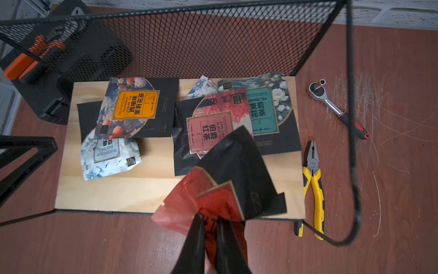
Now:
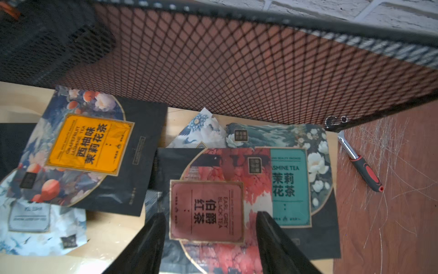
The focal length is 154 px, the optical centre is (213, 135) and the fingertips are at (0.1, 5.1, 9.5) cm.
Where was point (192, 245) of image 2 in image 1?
[204, 154]
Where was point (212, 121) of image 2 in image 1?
[208, 82]
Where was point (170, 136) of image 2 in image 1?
[182, 96]
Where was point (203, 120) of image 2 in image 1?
[202, 82]
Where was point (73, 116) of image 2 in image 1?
[123, 92]
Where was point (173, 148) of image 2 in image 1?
[185, 100]
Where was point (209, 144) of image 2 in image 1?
[207, 94]
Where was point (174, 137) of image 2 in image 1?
[185, 96]
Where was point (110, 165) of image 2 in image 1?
[150, 113]
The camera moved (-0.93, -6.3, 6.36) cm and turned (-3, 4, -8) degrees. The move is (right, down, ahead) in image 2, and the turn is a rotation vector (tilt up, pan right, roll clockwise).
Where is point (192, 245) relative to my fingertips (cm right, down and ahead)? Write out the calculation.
Match in image 1: (204, 154)
Lens distortion: small
Corrected for the turn = (204, 154) rotated by (3, -4, 8) degrees = (191, 144)
Disparity in y = 144 - 245 = -101 px
Pixels from centre = 144 - 135 = 9 px
Depth = (focal length · move down - pixels from centre · move ahead) / disparity = (154 · (-6.3) - 9 · 6.36) / (-101) = (-970.2 - 57.24) / (-101) = -1027.44 / (-101) = 10.2 cm
Right of the camera ≈ -1.4 cm
Down from the camera ≈ 6.8 cm
From the fingertips = (right, down, depth) - fingertips = (-1.4, 6.8, 10.2) - (0.1, 5.1, 9.5) = (-1.5, 1.7, 0.7) cm
Would the fingertips close on that exact spot? no
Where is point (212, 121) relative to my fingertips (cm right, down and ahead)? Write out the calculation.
Match in image 1: (208, 82)
Lens distortion: small
Corrected for the turn = (208, 82) rotated by (3, -4, 8) degrees = (205, 72)
Disparity in y = 72 - 121 = -49 px
Pixels from centre = 72 - 135 = -63 px
Depth = (focal length · move down - pixels from centre · move ahead) / disparity = (154 · (-6.3) - (-63) · 6.36) / (-49) = (-970.2 - (-400.68)) / (-49) = -569.52 / (-49) = 11.6 cm
Right of the camera ≈ -0.1 cm
Down from the camera ≈ -0.9 cm
From the fingertips = (right, down, depth) - fingertips = (-0.1, -0.9, 11.6) - (0.1, 5.1, 9.5) = (-0.2, -6.0, 2.1) cm
Would the fingertips close on that exact spot? no
